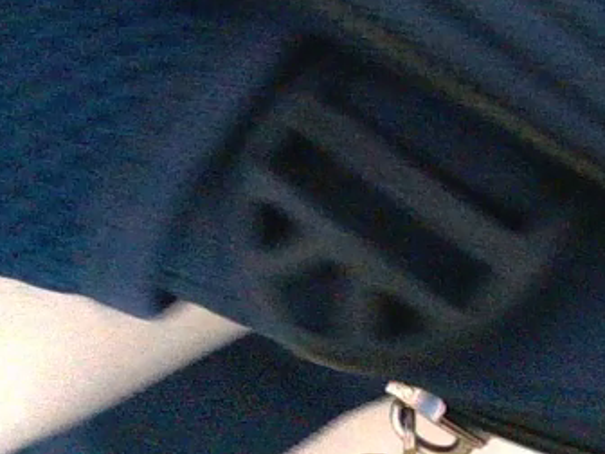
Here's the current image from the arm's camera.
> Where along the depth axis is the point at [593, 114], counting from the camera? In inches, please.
approximately 2.9 in
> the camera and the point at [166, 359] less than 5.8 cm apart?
nope
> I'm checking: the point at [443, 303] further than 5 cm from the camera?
yep
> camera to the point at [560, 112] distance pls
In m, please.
approximately 0.073 m
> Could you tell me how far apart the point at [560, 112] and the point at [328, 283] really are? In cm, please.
approximately 3.2 cm
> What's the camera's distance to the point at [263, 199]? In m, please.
approximately 0.081 m
